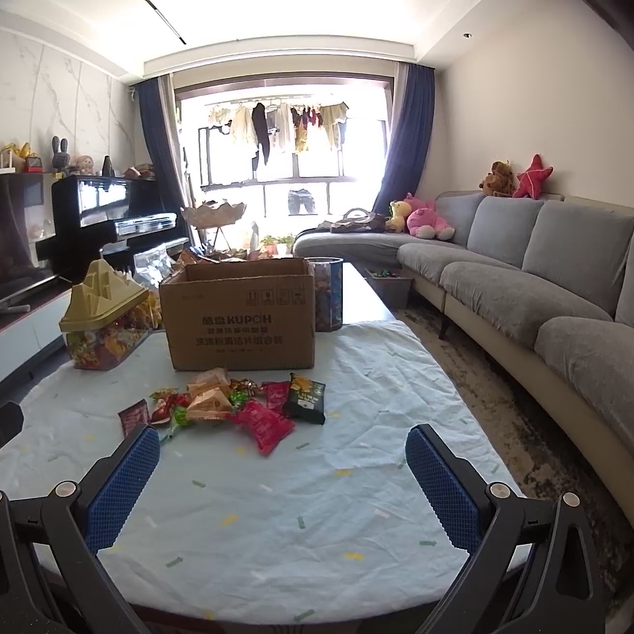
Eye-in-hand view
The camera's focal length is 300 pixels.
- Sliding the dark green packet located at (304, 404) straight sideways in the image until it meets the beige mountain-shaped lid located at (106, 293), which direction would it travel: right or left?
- Left.
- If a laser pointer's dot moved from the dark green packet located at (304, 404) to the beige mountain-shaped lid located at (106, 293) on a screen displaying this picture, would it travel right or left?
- Left.
